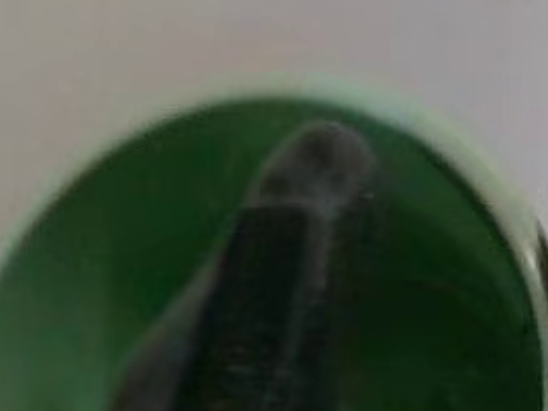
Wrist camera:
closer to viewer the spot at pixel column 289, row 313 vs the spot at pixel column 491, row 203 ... spot at pixel column 289, row 313
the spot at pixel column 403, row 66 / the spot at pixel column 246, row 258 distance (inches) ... 6
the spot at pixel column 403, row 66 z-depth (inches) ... 8
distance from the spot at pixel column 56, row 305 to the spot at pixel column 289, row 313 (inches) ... 3
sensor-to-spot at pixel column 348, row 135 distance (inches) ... 4
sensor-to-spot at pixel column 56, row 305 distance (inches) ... 6
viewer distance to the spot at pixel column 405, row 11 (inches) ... 8
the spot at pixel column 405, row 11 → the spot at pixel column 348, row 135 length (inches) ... 5
